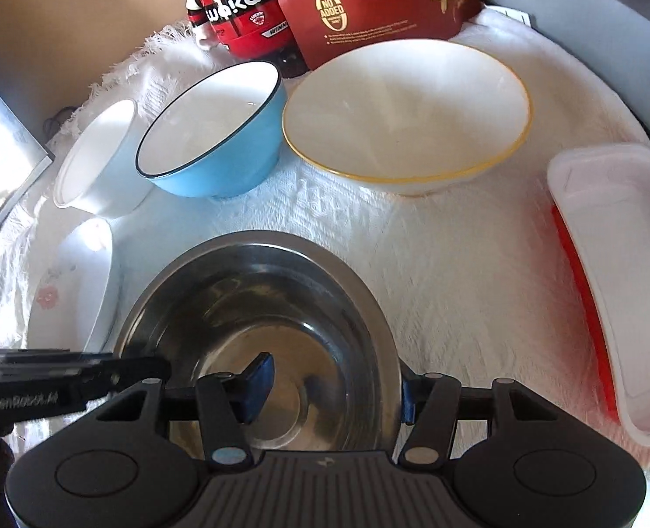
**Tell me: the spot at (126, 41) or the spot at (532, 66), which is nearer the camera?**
The spot at (532, 66).

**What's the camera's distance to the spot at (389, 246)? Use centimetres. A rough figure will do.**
20 cm.

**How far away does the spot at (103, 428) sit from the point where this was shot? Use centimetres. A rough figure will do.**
6 cm.

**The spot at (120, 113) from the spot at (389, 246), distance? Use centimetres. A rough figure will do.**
35 cm.

